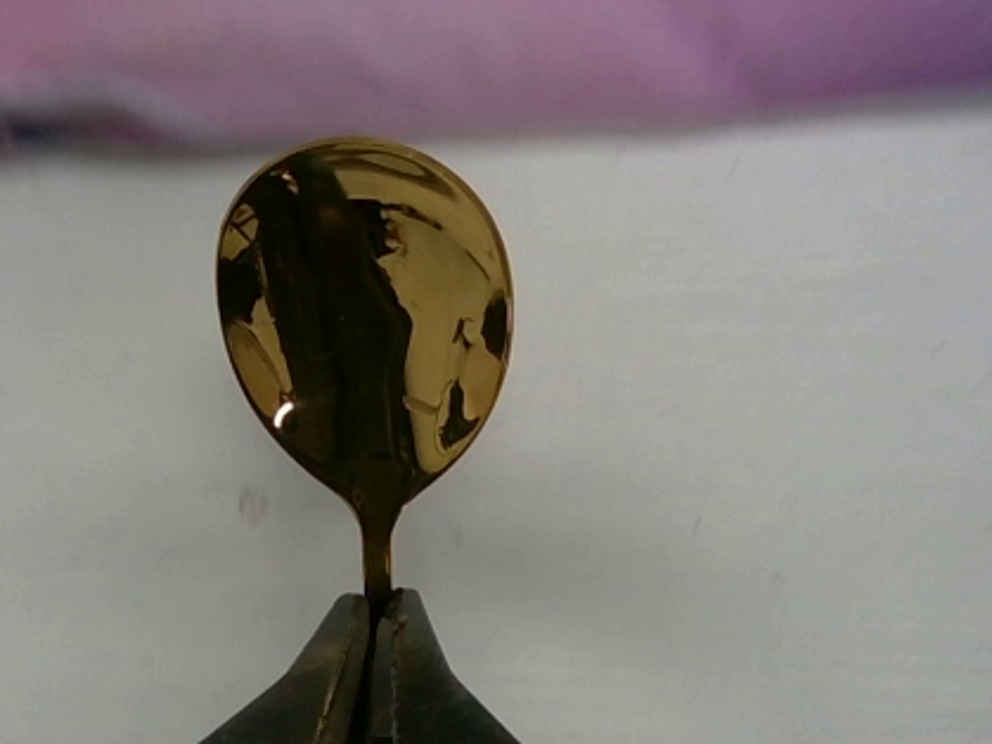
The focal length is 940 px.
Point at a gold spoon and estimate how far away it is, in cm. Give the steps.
Location: (358, 271)
Edge pixels: (263, 423), (507, 277)
Apparent size = √((507 − 263)² + (423 − 277)²) = 284 px
Real size ≈ 3.8 cm
Depth = focal length × real size ÷ apparent size = 940 × 3.8 ÷ 284 = 12.6 cm
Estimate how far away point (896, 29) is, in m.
0.174
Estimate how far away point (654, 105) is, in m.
0.182
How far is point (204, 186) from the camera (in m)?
0.203
